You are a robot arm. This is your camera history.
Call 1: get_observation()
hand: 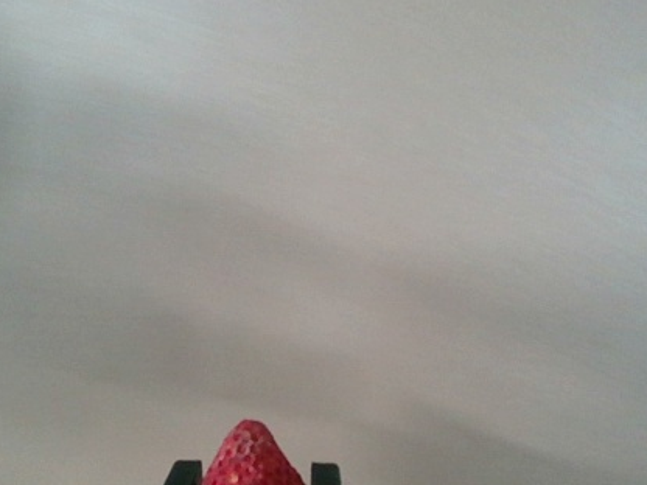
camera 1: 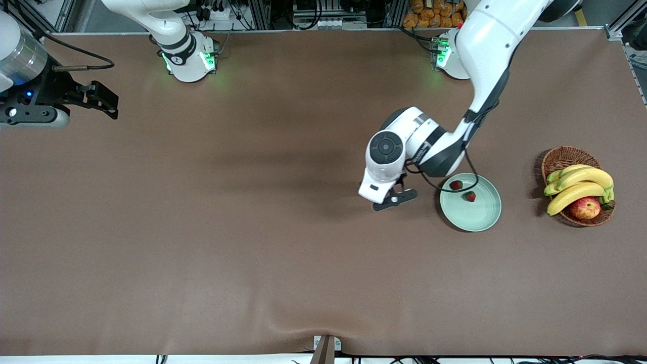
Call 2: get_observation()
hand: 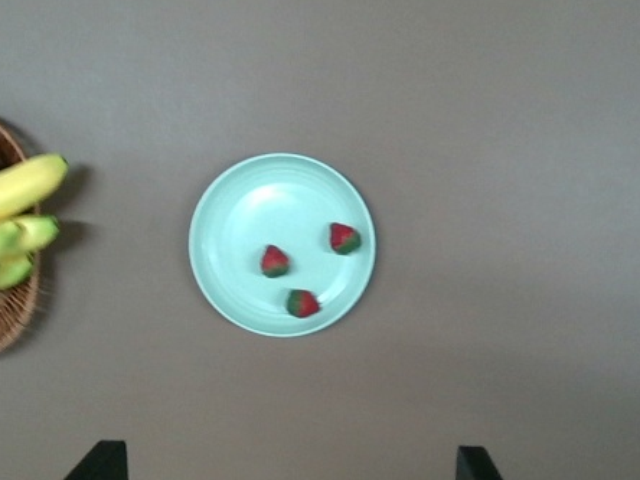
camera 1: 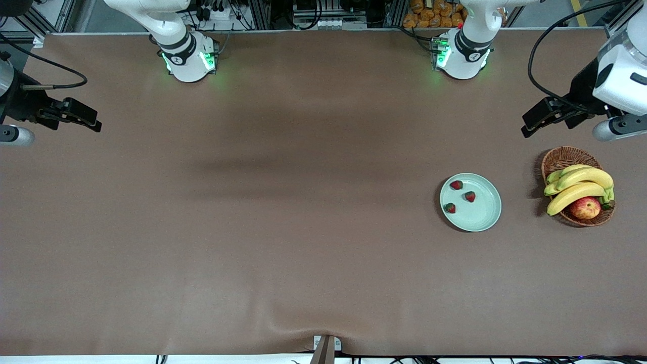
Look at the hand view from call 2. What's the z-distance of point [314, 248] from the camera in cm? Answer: 62.2 cm, roughly.
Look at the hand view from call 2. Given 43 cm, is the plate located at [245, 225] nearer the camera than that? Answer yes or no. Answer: no
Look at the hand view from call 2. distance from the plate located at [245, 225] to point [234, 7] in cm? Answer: Close to 23.1 cm.
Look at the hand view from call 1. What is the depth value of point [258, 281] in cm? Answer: Depth: 22.9 cm.
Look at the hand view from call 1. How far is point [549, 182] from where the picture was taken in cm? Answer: It's roughly 21.1 cm from the lens.
